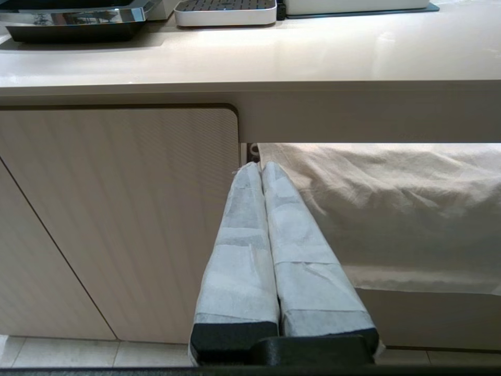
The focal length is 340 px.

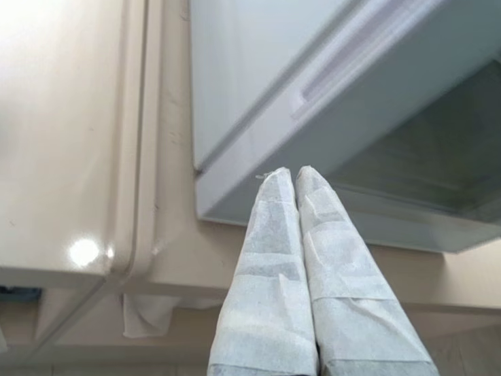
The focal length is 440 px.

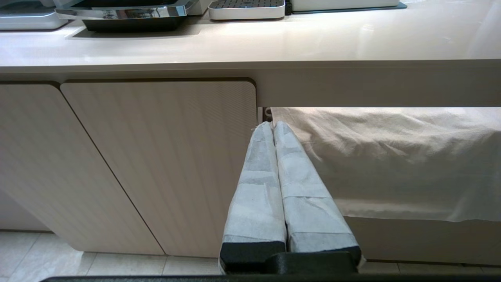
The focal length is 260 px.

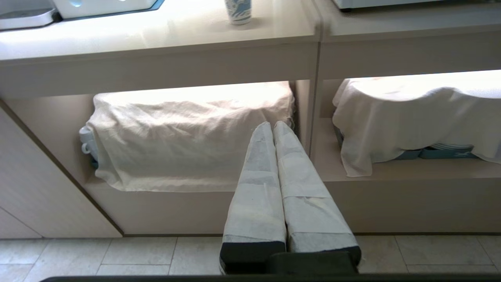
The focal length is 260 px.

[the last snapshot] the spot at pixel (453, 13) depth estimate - 53.5 cm.
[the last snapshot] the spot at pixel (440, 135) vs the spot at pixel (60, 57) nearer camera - The spot at pixel (60, 57).
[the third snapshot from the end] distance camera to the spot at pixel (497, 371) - 190.4 cm.
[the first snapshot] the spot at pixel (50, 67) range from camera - 51.8 cm.
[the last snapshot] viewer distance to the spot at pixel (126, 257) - 115.8 cm.
